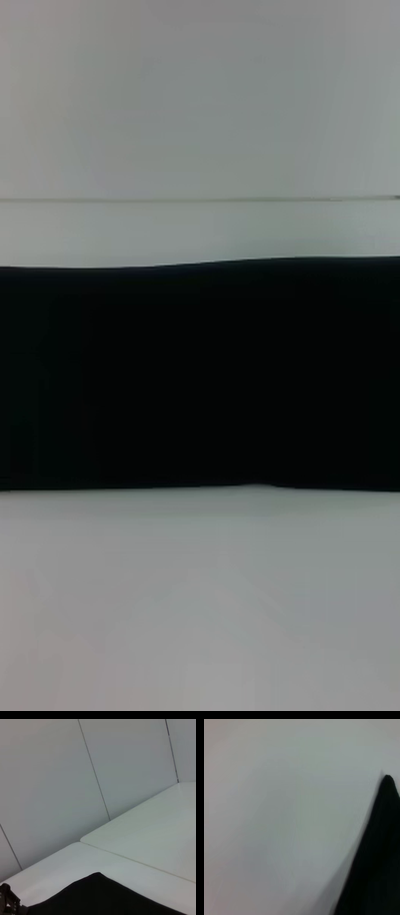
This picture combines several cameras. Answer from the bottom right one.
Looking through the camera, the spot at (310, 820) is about 8.3in away.
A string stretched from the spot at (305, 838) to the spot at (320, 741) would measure 3.1in.
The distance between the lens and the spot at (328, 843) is 8.7in.
